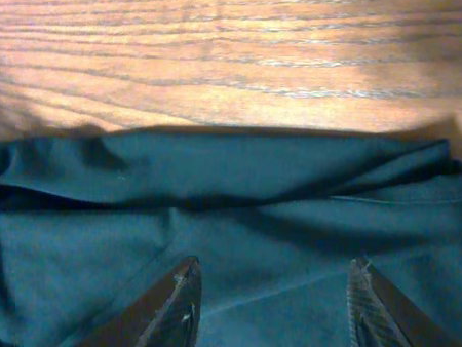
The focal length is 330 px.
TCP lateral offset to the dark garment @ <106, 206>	left by 12 centimetres
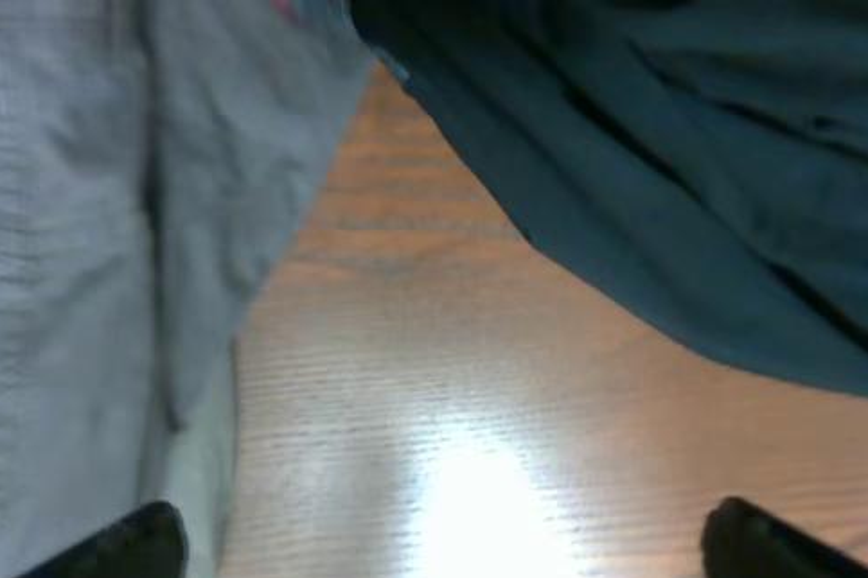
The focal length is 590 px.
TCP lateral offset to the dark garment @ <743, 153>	right by 14 centimetres
